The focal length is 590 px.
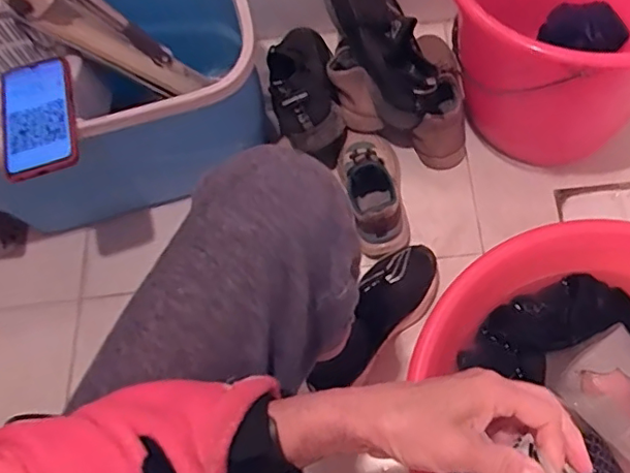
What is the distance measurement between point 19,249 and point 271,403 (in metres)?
0.787

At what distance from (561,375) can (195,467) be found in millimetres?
538

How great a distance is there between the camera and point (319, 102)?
2.912 ft

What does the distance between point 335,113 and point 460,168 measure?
0.224m

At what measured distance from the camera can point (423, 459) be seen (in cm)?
33.3

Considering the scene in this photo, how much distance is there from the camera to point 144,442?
0.359m

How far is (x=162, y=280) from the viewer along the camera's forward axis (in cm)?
41.9

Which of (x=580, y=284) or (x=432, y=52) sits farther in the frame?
(x=432, y=52)

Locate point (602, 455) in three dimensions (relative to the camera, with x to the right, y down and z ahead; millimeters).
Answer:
(349, 268, 675)

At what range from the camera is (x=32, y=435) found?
1.207 feet

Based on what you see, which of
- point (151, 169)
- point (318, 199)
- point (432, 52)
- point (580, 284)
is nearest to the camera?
point (318, 199)

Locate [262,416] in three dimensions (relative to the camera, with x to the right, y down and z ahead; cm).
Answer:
(-2.8, 10.5, 35.8)

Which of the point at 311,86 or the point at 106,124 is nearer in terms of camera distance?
the point at 106,124

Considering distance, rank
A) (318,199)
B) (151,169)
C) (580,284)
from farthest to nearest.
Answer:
(151,169)
(580,284)
(318,199)

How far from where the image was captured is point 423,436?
0.334m

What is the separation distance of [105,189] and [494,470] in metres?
0.770

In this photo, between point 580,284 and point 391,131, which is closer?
point 580,284

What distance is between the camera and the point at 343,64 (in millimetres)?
957

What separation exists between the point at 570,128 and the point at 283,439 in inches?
28.59

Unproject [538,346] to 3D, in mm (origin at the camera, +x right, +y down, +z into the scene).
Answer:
(296, 146, 746)

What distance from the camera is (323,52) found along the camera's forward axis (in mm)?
1024

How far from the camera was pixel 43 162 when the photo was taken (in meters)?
0.713

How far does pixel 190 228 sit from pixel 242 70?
40.5 centimetres
